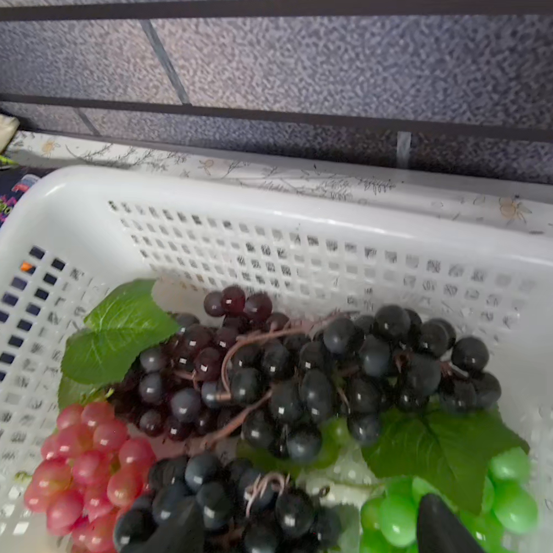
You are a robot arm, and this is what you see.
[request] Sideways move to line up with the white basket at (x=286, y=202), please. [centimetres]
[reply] 1.1 centimetres to the left to line up with the white basket at (x=286, y=202).
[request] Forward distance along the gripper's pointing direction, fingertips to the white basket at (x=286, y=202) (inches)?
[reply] Close to 5.3 inches.
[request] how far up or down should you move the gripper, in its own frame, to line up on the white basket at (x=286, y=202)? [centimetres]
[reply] The up/down move of the end effector in its own frame that lines it up with the white basket at (x=286, y=202) is 4.6 centimetres up.
